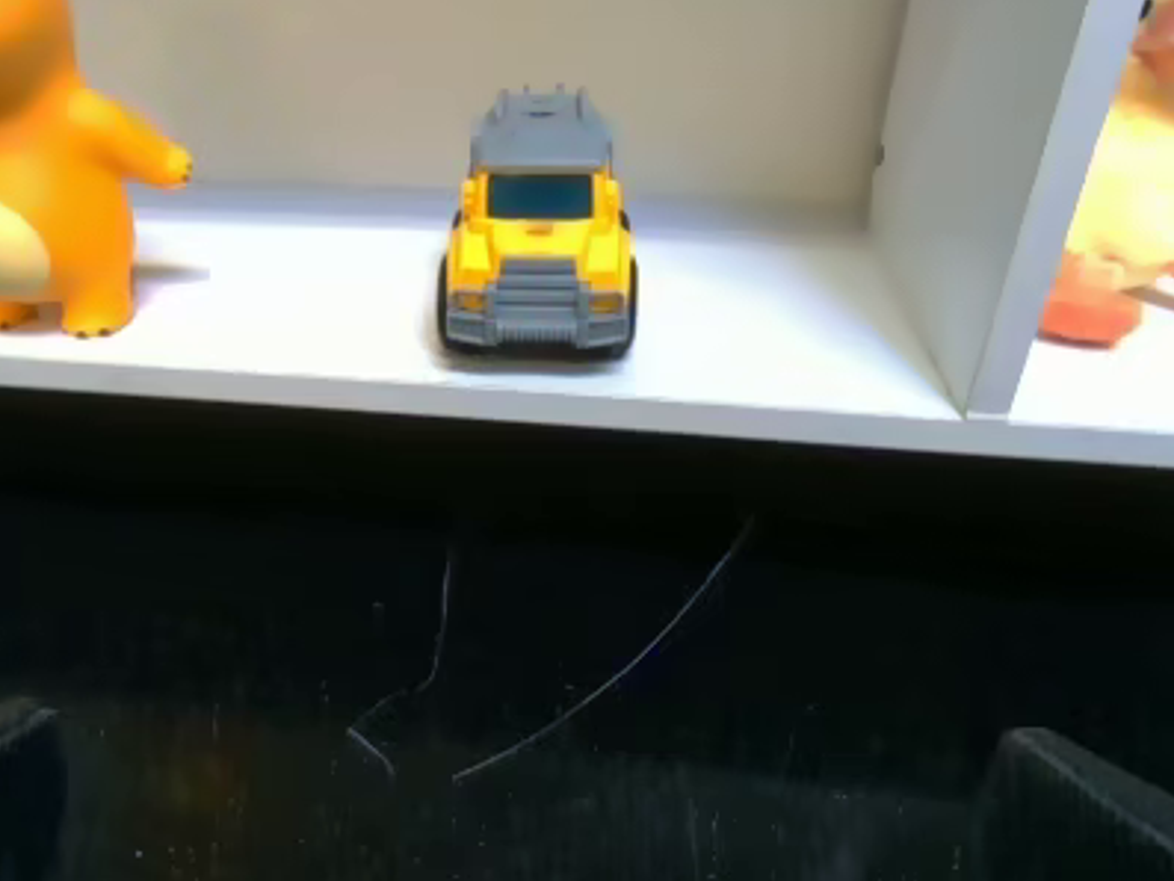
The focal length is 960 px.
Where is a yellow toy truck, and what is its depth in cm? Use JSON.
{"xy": [536, 288], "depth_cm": 27.9}
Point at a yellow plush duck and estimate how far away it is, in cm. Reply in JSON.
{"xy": [1148, 199], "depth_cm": 31.8}
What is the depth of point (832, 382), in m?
0.296
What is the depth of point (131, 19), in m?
0.445
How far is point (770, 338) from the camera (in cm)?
32.4
